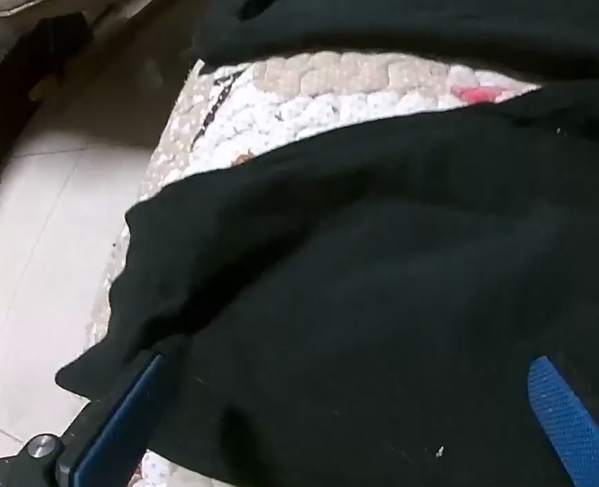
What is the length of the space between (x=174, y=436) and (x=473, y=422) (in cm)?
10.0

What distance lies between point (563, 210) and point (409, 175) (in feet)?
0.210

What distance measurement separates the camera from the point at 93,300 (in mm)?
614

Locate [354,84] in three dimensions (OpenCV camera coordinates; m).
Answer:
(0.027, -0.082, 0.205)

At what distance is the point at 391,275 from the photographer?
0.144 metres

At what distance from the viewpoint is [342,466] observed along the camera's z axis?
116 millimetres

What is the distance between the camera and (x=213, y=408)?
135 mm

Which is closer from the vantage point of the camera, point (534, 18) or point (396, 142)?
point (396, 142)

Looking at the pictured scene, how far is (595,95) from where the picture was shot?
5.99 inches

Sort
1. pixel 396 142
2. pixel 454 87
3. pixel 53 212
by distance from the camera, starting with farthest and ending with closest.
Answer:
pixel 53 212, pixel 454 87, pixel 396 142

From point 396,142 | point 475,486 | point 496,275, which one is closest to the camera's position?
point 475,486

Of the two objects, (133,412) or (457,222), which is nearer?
(133,412)

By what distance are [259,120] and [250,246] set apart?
85mm

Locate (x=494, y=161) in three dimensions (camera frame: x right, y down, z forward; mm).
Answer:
(79, -33, 157)

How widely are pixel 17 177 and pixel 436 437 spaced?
1.051 meters

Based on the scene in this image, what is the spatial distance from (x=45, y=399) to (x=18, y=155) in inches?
26.06

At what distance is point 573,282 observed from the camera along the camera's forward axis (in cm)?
12.7

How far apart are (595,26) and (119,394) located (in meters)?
0.299

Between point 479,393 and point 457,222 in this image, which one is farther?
point 457,222

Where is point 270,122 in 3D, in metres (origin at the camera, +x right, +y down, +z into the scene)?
(-0.016, -0.061, 0.209)

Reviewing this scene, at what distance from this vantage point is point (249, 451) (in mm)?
125

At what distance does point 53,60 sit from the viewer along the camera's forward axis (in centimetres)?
95.0

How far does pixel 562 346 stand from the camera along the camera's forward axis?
118 millimetres
